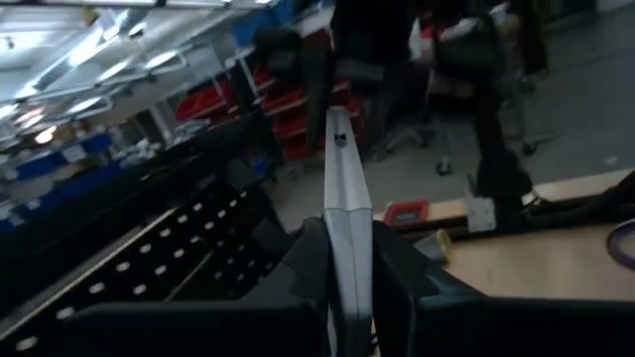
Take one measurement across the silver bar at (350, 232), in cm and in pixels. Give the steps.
Real size ≈ 1.2 cm
Edge pixels: (328, 232), (371, 232)
Apparent size = 371 − 328 = 43 px
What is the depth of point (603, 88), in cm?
291.9
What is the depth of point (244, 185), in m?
0.526
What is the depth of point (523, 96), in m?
3.548
